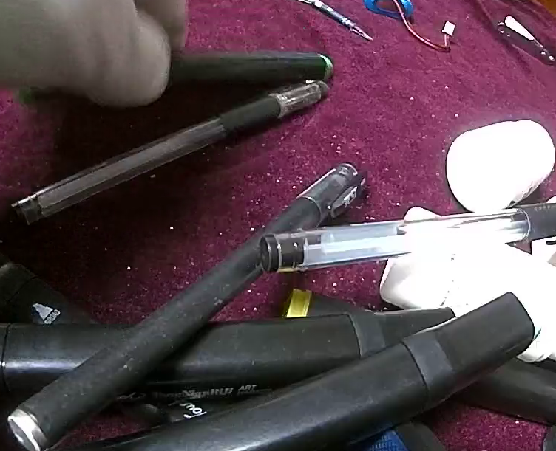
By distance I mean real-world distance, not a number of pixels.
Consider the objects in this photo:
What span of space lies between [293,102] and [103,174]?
8.8 centimetres

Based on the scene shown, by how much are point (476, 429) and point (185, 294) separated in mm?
101

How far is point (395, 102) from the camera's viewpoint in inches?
8.65

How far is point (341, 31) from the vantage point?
25.9cm

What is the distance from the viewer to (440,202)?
180 mm

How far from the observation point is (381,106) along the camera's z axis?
8.42 inches

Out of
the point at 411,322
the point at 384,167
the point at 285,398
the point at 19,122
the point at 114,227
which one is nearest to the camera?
the point at 285,398

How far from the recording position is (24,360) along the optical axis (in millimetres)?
77

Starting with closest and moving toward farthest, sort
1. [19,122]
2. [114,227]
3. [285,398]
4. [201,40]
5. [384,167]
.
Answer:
[285,398], [114,227], [19,122], [384,167], [201,40]

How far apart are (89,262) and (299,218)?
0.206ft

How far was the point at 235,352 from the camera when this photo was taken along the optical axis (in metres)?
0.09

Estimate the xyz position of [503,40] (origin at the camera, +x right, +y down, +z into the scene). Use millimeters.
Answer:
(202, -151, 330)

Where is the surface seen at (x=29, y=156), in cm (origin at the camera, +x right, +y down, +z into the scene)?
(-8.8, -2.6, 14.6)

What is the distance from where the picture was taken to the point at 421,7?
324mm

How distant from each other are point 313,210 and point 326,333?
0.05 meters

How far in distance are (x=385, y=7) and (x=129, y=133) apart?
220 mm

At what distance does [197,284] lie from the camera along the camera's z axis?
92 mm

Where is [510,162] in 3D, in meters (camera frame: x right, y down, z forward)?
(0.094, -0.025, 0.164)

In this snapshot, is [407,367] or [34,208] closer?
[407,367]

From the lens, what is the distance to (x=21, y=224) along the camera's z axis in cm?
12.7

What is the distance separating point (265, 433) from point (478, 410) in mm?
84

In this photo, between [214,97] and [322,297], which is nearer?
[322,297]

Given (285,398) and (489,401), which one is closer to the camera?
(285,398)
